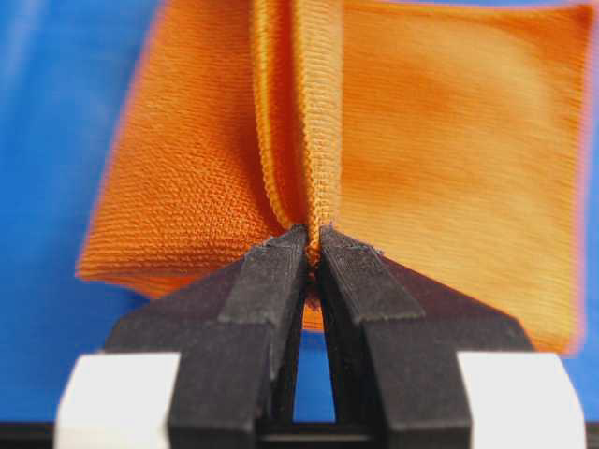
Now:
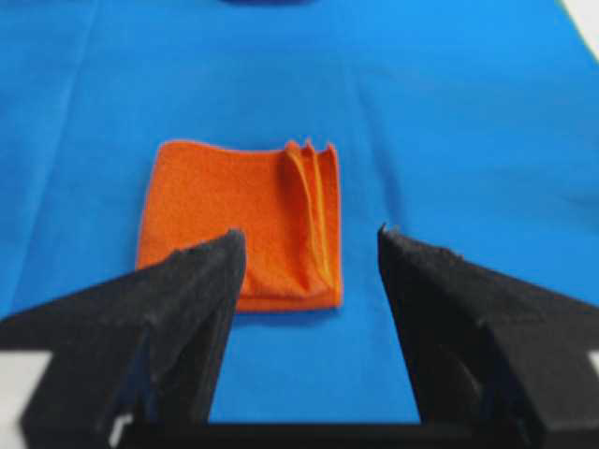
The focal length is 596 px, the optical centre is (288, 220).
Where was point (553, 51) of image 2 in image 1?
out of view
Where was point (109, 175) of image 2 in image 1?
[142, 18]
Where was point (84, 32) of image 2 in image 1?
out of view
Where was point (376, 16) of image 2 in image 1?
out of view
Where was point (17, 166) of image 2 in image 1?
out of view
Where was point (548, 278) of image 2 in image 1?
out of view
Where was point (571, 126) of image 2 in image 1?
out of view
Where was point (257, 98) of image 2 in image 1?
out of view
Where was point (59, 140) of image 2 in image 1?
out of view
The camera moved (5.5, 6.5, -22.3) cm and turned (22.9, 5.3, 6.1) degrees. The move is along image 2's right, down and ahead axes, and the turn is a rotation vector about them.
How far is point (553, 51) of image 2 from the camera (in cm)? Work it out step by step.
Match in image 1: out of view, so can't triangulate
Depth by eye ≈ 60.0 cm
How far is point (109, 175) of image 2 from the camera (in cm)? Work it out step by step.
Match in image 1: (142, 18)
Lens distortion: small
Without the rotation = (142, 18) rotated by (-22.9, -5.3, -6.1) degrees = (82, 280)
Shift in y = 280 - 175 = 105 px
Pixels from centre = 280 - 220 = 60 px
Depth = (focal length · move down - pixels from centre · move ahead) / shift = (596 · 6.5 - 60 · (-22.3)) / 105 = (3874 - (-1338)) / 105 = 5212 / 105 = 49.6 cm
